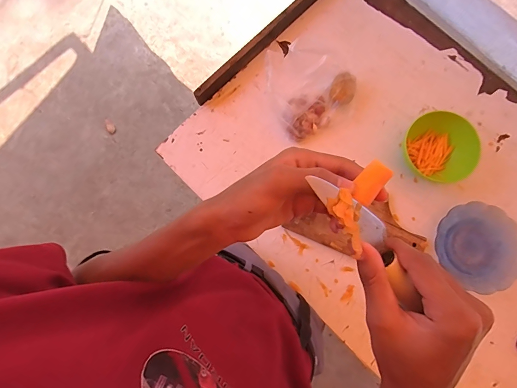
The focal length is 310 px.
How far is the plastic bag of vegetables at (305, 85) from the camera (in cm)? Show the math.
Edges: (296, 42), (296, 141)
True span ≈ 21.7 cm
Span in the image = 141 - 42 = 99 px
Depth = focal length · true span / span in the image = 310 · 21.7 / 99 = 67.9 cm
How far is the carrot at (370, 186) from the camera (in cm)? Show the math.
Edges: (383, 164), (355, 200)
True span ≈ 3.4 cm
Span in the image = √((383 - 355)² + (200 - 164)²) = 46 px
Depth = focal length · true span / span in the image = 310 · 3.4 / 46 = 22.9 cm
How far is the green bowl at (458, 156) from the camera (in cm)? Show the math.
Edges: (401, 146), (481, 146)
True span ≈ 17.3 cm
Span in the image = 481 - 401 = 80 px
Depth = focal length · true span / span in the image = 310 · 17.3 / 80 = 67.0 cm
